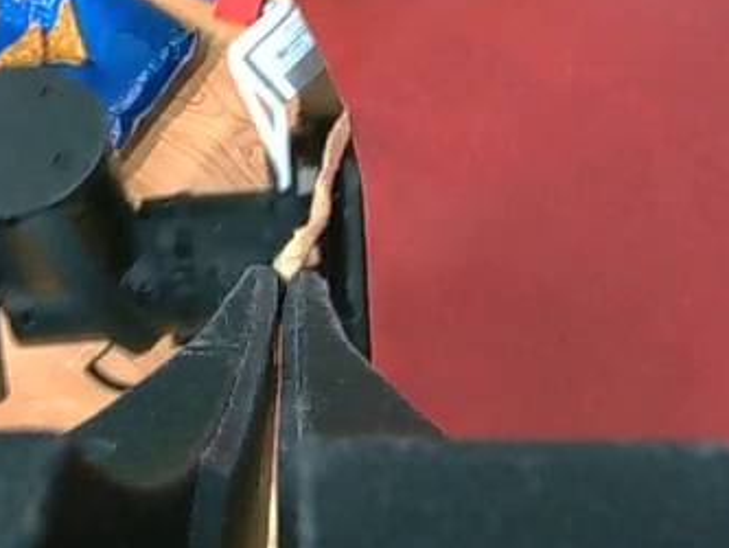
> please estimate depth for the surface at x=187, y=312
32.3 centimetres
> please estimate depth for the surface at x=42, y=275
27.9 centimetres
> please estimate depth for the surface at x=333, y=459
3.4 centimetres
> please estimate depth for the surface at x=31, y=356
52.3 centimetres
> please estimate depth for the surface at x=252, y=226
31.2 centimetres
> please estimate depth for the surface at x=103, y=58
54.6 centimetres
